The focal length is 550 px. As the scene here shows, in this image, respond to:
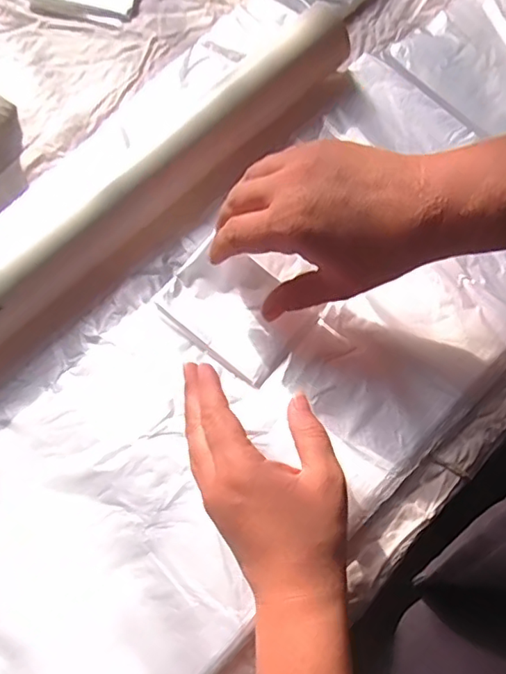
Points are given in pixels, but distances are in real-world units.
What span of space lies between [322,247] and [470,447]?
0.16 m

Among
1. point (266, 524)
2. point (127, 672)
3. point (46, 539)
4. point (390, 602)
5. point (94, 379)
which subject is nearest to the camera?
point (266, 524)

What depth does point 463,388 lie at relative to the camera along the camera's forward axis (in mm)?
332

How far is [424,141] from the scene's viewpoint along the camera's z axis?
397 mm

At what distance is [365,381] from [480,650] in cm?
17.9

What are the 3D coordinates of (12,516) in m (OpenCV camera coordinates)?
(-0.144, 0.111, 0.335)

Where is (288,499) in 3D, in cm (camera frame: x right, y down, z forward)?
(1.8, 8.1, 26.3)

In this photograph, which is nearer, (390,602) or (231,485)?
(231,485)

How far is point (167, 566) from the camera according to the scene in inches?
12.29

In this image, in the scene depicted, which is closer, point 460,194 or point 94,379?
point 460,194

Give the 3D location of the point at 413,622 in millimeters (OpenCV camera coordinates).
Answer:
(73, 130, 227)

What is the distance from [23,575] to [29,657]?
0.152 ft

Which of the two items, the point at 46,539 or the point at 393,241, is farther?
the point at 46,539

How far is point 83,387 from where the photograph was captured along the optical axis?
0.36 metres

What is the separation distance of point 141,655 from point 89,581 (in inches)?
2.07

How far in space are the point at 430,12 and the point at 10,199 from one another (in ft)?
1.11

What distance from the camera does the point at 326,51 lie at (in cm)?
40.4

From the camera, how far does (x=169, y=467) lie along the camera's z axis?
334 mm

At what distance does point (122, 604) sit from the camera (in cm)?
30.8

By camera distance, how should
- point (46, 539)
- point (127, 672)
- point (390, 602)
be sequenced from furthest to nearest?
point (390, 602) → point (46, 539) → point (127, 672)

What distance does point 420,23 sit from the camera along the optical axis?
17.76 inches

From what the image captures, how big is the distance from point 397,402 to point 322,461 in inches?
3.29

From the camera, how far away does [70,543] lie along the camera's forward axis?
324 millimetres
